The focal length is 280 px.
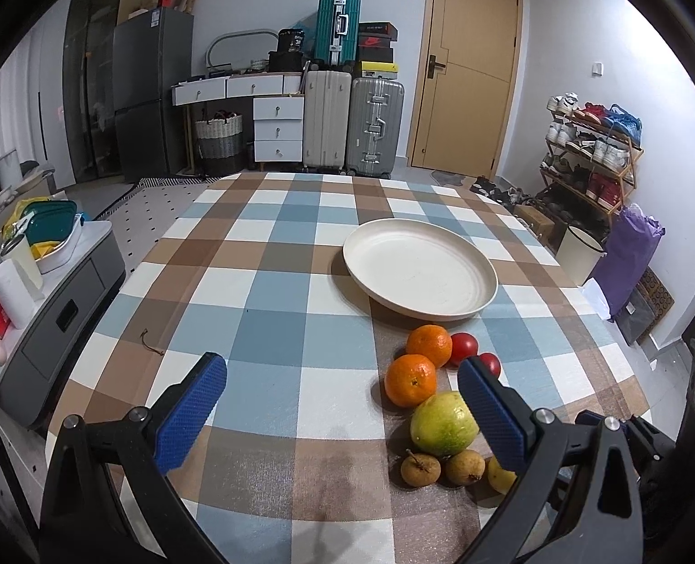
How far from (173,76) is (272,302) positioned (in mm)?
2251

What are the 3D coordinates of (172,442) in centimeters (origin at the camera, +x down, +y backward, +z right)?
(4.8, -6.0, -5.1)

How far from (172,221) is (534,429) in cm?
159.9

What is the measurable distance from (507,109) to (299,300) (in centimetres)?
270.3

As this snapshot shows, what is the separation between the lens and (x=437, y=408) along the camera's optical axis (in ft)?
0.53

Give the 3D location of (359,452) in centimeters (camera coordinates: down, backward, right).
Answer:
(12.3, -17.4, 1.0)

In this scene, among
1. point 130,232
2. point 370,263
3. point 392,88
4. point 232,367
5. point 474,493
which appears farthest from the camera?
point 392,88

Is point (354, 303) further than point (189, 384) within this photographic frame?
Yes

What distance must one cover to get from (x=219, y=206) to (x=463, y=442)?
484mm

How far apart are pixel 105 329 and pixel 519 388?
43.3cm

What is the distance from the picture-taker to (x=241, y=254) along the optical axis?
341 millimetres

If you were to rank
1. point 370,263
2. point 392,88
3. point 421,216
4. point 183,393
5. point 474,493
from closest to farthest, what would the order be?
point 183,393 → point 474,493 → point 370,263 → point 421,216 → point 392,88

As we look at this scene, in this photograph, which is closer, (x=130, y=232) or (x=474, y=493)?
(x=474, y=493)

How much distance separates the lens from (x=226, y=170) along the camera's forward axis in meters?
1.78

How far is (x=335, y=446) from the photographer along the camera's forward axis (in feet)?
0.58

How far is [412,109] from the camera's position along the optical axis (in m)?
1.96

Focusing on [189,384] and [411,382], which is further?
[411,382]

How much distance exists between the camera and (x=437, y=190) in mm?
616

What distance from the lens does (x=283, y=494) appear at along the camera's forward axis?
0.467 feet

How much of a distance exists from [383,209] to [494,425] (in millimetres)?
449

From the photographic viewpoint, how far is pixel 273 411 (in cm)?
19.2

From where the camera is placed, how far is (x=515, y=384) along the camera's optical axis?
0.735 feet

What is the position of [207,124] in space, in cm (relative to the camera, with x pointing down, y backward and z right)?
(-108.6, -151.3, -95.8)
